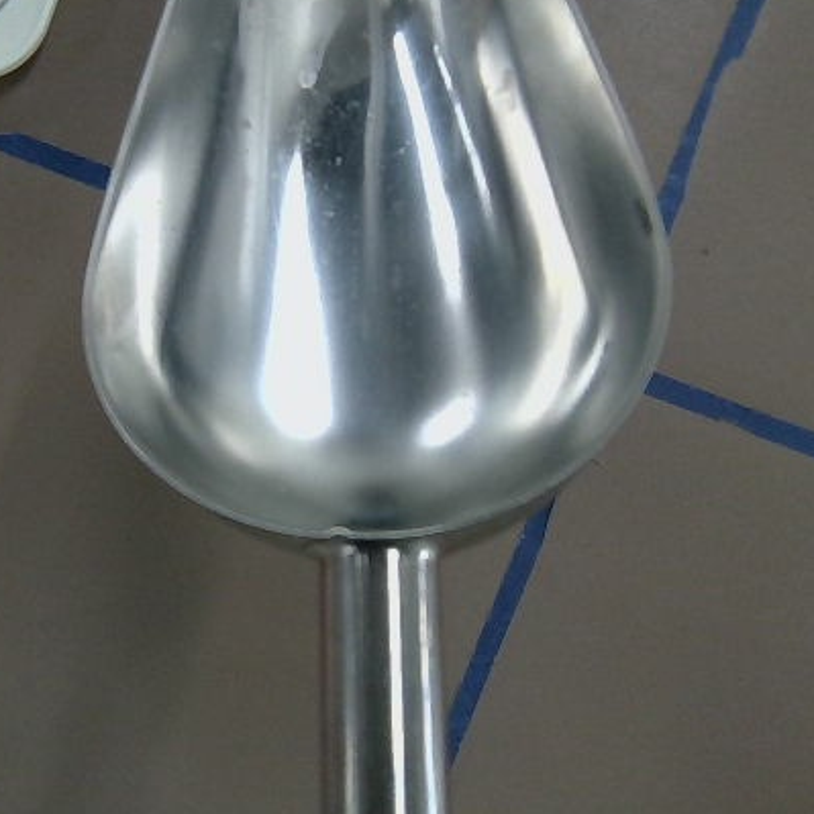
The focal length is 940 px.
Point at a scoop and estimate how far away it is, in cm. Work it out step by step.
Position in the image: (376, 282)
Edges: (84, 304), (592, 456)
Size in pixels = sqrt((592 - 84)^2 + (456 - 304)^2) = 530 px
Actual size ≈ 9.5 cm
Depth = focal length * actual size / size in pixels = 940 * 9.5 / 530 = 16.8 cm
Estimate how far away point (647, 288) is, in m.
0.17
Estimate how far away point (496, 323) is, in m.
0.17
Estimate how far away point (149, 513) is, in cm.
38.8
